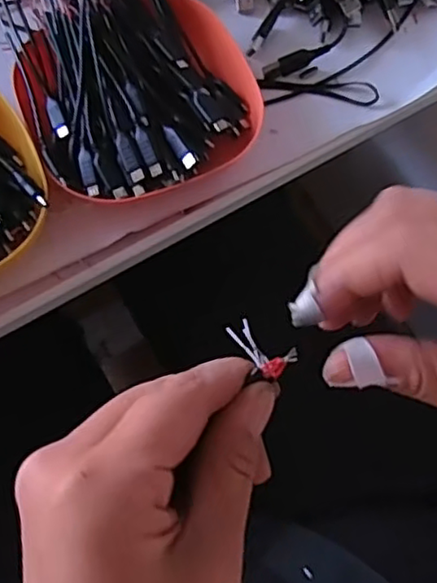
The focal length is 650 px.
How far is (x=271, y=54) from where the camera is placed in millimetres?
433

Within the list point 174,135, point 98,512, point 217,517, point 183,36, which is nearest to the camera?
point 98,512

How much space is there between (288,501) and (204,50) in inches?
11.53

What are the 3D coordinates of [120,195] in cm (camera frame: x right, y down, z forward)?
(-5.5, -5.4, 36.3)

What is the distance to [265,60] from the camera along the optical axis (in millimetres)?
431

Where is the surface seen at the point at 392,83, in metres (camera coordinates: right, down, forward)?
(0.117, -0.140, 0.424)

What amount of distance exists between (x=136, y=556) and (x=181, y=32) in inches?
12.80

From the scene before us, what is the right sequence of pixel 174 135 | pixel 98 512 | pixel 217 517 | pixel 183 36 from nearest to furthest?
pixel 98 512, pixel 217 517, pixel 174 135, pixel 183 36

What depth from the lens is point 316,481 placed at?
16.65 inches

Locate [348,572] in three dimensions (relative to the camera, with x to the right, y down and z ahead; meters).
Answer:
(0.066, 0.141, 0.339)

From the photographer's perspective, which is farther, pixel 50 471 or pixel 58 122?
pixel 58 122

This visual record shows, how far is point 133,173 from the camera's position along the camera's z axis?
0.362 meters

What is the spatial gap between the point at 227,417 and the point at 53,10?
29.2 cm

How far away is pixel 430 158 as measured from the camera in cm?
63.7

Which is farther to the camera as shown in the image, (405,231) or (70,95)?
(70,95)

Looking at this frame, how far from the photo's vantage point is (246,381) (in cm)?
22.1

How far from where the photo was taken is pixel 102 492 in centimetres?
17.8

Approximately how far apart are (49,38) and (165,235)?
14.2 centimetres

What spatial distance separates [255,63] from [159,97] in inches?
3.62

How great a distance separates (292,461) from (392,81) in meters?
0.259

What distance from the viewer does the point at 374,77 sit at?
1.393 ft

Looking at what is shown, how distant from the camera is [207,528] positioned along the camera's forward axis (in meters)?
0.198

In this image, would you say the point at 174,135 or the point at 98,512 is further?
the point at 174,135
